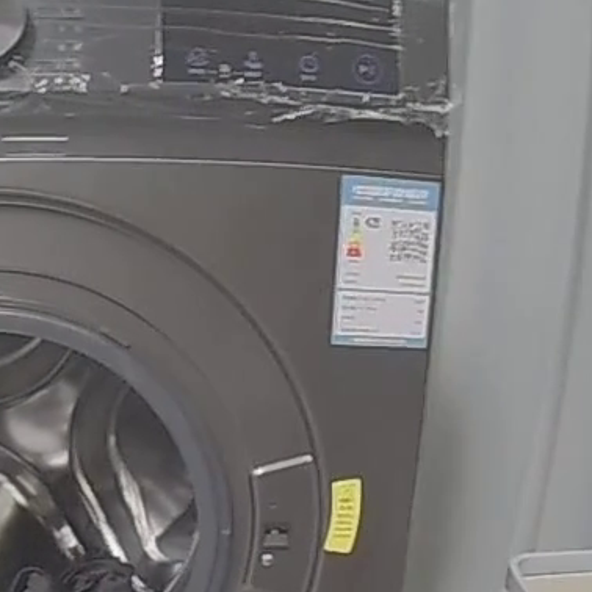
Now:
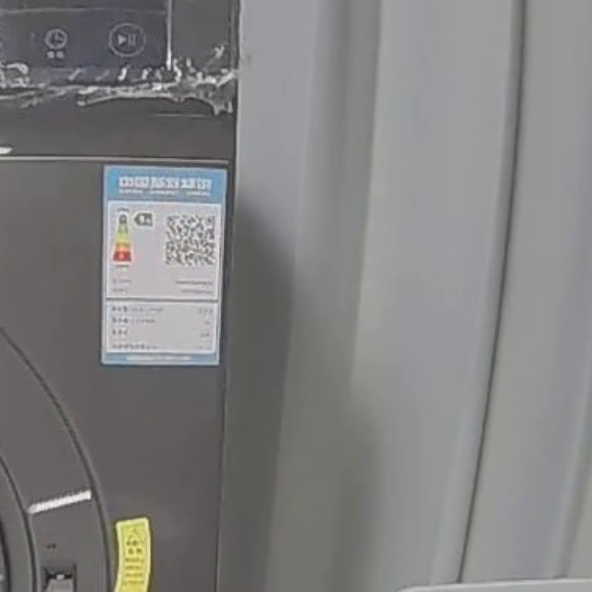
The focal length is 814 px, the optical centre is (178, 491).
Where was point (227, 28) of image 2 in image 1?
[445, 64]
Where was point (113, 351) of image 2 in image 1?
[341, 333]
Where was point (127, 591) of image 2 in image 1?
[336, 543]
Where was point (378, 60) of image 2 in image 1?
[467, 74]
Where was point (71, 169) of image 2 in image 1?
[313, 176]
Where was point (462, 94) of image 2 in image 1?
[545, 108]
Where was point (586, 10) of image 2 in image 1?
out of view
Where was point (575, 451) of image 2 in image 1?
out of view
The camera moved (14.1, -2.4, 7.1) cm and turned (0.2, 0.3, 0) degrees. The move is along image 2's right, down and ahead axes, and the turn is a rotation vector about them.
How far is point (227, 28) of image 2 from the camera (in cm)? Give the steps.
Same point in image 1: (445, 64)
Lens distortion: too large to triangulate
Depth by eye ≈ 39.9 cm
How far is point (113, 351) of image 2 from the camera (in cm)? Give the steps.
Same point in image 1: (341, 333)
Lens distortion: small
Without the rotation = (341, 333) rotated by (-0.2, -0.3, 0) degrees = (336, 336)
Parallax in x = 336 - 113 = 223 px
Pixels from centre = 336 - 178 = 158 px
Depth = (focal length * move right - pixels from centre * move ahead) / parallax = (814 * 14.1 - 158 * 7.1) / 223 = (11477.4 - 1121.8) / 223 = 10355.6 / 223 = 46.4 cm
